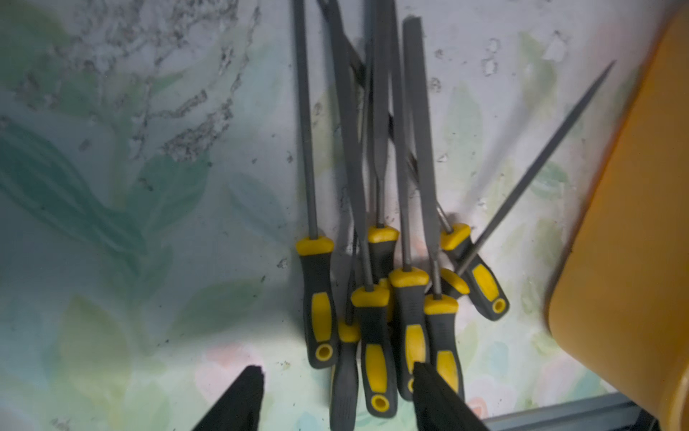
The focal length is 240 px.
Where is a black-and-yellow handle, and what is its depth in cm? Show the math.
Position in the image: (314, 250)
Endpoints: (314, 239), (327, 367)
Size in pixels = √((327 - 314)² + (367 - 239)²) = 129 px
Actual size ≈ 5.8 cm
Distance = focal length × actual size / size in pixels = 240 × 5.8 / 129 = 10.8 cm
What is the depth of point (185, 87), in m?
0.089
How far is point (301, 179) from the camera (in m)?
0.107
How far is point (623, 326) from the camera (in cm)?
12.2
